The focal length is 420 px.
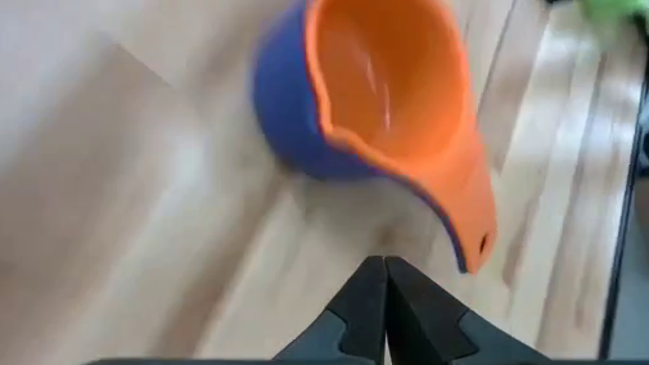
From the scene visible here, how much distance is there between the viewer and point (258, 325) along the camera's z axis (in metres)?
0.171

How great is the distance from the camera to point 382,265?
0.098 metres

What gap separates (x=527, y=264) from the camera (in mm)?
285

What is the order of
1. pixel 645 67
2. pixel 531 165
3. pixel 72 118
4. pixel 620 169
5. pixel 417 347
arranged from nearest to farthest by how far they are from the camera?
1. pixel 417 347
2. pixel 72 118
3. pixel 531 165
4. pixel 620 169
5. pixel 645 67

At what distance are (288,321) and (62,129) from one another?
0.111 m

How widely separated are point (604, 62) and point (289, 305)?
407 mm

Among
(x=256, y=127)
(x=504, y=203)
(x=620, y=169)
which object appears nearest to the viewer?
(x=256, y=127)

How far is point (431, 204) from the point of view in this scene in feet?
0.518

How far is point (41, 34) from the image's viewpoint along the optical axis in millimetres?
143

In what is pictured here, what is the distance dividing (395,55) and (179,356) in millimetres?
152

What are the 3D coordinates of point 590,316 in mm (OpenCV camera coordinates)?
(224, 113, 329)

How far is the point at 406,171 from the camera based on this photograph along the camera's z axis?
0.147 m

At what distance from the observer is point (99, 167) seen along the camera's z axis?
0.147 meters

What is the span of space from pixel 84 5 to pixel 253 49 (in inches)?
2.48

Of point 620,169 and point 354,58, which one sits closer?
point 354,58

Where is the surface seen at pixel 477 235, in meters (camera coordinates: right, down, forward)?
(0.067, 0.023, 0.178)

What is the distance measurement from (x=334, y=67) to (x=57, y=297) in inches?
5.36

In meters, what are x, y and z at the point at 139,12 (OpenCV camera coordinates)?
(-0.068, -0.063, 0.162)

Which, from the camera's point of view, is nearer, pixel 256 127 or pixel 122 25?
pixel 122 25

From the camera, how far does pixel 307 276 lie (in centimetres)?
18.6

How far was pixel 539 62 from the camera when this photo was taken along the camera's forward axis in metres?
0.327

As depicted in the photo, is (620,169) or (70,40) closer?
(70,40)

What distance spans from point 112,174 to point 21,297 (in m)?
0.047
